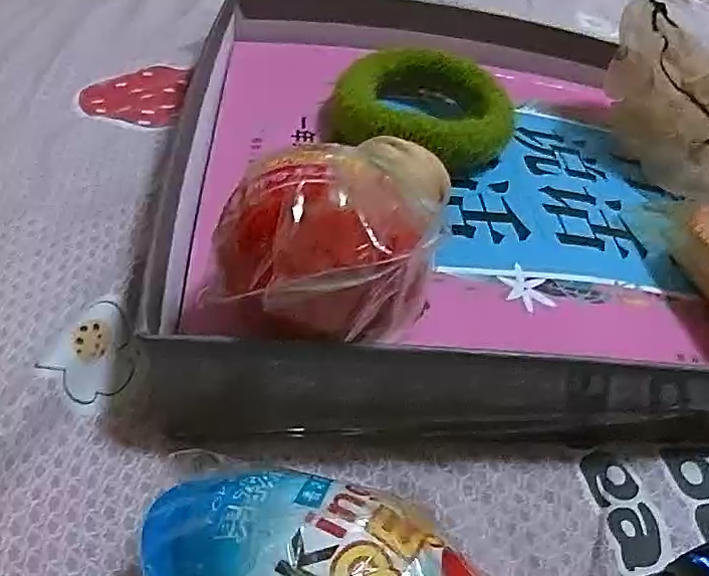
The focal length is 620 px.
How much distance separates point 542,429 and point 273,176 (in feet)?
0.30

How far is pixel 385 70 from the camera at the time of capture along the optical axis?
255 mm

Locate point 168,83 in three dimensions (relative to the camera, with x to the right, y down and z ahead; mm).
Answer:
(-80, -94, 258)

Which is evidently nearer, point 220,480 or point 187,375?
point 220,480

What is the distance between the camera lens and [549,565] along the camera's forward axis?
0.13 m

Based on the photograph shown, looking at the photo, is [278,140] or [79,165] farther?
[278,140]

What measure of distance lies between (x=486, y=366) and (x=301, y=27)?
226 millimetres

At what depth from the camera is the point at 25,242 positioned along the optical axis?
0.17 m

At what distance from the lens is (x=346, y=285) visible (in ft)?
0.41

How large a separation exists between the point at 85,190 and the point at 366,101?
10.4 centimetres

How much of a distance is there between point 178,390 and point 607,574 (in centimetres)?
11.0

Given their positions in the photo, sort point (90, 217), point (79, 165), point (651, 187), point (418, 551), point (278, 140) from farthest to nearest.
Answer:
1. point (651, 187)
2. point (278, 140)
3. point (79, 165)
4. point (90, 217)
5. point (418, 551)

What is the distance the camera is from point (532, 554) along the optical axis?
13.0cm

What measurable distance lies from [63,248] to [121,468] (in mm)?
80

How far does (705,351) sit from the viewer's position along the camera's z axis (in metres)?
0.19

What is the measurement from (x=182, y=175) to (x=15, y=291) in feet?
0.19

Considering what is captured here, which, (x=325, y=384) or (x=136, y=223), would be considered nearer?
(x=325, y=384)

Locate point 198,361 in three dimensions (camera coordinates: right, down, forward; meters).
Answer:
(-0.033, 0.015, 0.128)

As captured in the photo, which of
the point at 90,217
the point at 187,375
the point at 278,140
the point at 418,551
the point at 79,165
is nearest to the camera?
the point at 418,551

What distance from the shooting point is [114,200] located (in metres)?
0.20

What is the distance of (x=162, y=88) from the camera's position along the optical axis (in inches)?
10.06

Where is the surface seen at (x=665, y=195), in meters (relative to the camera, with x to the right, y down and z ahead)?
(0.137, -0.048, 0.252)

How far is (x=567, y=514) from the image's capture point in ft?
0.46
